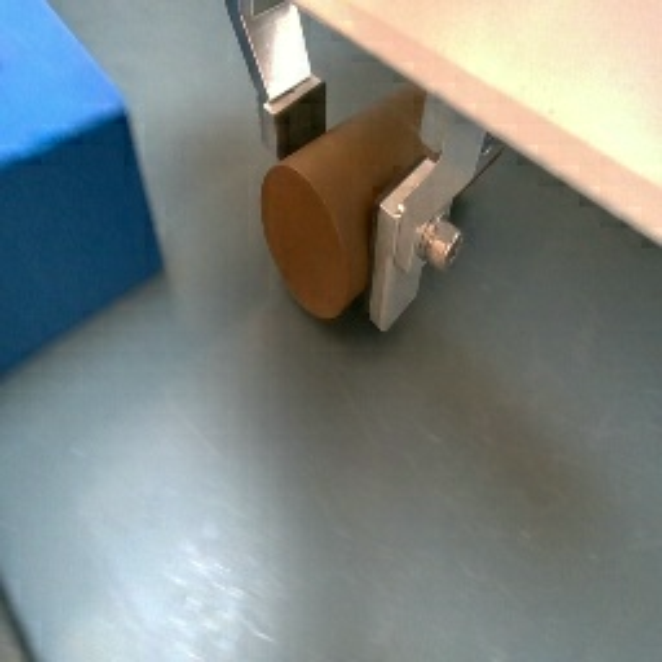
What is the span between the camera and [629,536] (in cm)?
11.8

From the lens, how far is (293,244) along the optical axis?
4.95 inches

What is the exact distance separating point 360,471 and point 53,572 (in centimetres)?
8.3

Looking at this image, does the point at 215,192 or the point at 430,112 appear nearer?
the point at 430,112

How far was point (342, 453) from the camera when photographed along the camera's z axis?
0.404 feet

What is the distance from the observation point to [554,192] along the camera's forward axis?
19.5 centimetres

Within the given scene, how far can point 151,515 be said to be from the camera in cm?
11.0

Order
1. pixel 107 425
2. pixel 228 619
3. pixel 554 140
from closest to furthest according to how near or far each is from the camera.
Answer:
1. pixel 554 140
2. pixel 228 619
3. pixel 107 425

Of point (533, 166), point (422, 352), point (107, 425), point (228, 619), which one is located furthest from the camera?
point (533, 166)

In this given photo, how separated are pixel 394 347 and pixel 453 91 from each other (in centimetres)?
8.1

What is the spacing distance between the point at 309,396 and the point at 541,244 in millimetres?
119

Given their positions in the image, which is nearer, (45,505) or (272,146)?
(45,505)

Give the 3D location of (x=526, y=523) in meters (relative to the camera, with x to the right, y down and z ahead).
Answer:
(0.060, 0.043, 0.118)

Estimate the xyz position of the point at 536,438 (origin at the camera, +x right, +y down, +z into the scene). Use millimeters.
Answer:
(70, 26, 131)

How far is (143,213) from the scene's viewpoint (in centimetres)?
13.3

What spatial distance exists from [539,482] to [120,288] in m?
0.146

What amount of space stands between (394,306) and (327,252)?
1.01 inches

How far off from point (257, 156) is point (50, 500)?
0.132 meters

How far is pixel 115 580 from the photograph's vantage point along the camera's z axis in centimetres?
10.2

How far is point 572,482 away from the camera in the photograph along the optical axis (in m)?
0.125

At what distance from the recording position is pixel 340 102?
21.6 cm

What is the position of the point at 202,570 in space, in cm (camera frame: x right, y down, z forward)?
(-3.1, 4.7, 10.5)
